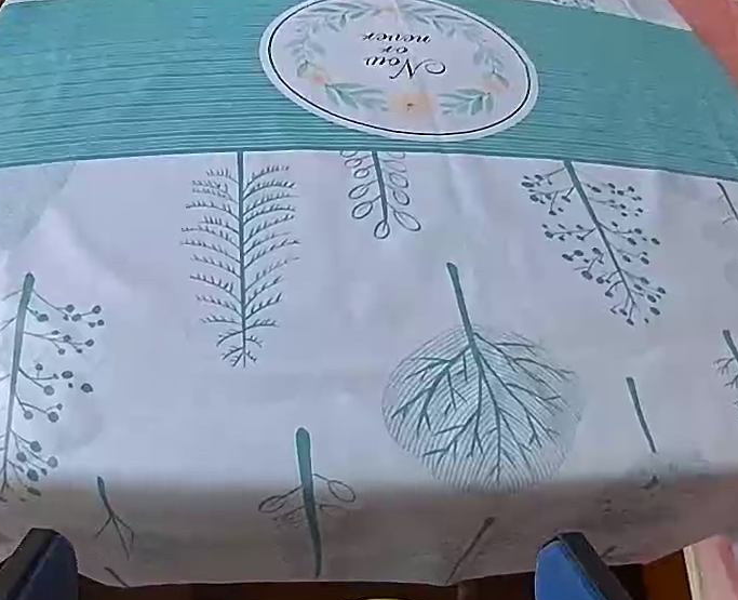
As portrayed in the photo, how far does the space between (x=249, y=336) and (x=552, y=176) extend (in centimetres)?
21.9

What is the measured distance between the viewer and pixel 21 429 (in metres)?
0.27

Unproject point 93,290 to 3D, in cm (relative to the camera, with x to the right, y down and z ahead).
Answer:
(-13.8, -0.7, 31.5)

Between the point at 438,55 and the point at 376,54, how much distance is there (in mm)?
47

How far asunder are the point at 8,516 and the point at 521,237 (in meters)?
0.30

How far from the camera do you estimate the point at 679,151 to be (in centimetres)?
44.6

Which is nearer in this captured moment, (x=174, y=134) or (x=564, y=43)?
(x=174, y=134)

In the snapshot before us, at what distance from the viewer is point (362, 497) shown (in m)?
0.27

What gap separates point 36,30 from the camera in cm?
46.1

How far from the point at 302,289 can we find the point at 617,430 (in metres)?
0.17

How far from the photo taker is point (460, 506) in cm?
28.4

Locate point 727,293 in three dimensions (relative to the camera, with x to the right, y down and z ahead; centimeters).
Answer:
(22.1, -0.9, 36.8)

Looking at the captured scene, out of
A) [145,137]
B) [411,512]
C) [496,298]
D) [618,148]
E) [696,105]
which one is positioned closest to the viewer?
[411,512]

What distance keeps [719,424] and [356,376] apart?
19.3 centimetres

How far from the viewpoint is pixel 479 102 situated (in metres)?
0.44

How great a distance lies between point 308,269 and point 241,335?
0.05 metres

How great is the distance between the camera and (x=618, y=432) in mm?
300

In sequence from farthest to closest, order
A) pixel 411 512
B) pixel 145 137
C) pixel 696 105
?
pixel 696 105 > pixel 145 137 > pixel 411 512

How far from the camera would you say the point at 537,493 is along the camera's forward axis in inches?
11.21

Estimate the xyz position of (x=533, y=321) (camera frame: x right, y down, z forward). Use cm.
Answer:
(8.4, 1.0, 33.4)

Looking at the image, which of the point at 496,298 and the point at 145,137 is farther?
the point at 145,137

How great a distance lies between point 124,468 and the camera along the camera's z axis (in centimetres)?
26.2

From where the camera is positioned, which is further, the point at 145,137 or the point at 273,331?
the point at 145,137
